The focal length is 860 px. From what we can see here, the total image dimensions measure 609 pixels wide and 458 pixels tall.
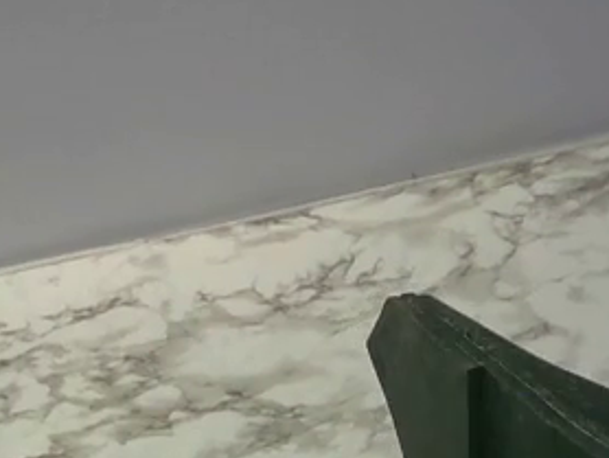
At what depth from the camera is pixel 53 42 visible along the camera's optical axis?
0.71m

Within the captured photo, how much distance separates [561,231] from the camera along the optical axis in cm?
77.1

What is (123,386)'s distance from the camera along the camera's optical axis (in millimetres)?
757

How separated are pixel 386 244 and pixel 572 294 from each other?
6.46 inches

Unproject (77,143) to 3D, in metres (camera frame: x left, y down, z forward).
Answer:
(0.215, -0.081, 0.794)

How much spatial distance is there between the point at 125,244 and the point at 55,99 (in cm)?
18.9

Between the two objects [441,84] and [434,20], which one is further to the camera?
[441,84]

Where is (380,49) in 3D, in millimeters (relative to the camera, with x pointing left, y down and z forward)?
(-63, -154, 752)

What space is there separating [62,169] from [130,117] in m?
0.10

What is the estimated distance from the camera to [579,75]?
79.3cm

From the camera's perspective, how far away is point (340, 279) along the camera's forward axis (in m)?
0.79

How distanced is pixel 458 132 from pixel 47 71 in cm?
38.2

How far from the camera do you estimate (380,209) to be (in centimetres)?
83.5

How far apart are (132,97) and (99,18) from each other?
0.09m

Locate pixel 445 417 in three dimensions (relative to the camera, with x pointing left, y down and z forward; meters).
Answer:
(-0.018, 0.025, 0.120)

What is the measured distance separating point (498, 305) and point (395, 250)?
0.11 m

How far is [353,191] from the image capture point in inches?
33.91

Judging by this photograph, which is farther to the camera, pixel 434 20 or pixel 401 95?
pixel 401 95

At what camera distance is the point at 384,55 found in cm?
75.6

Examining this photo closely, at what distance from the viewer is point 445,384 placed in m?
0.12
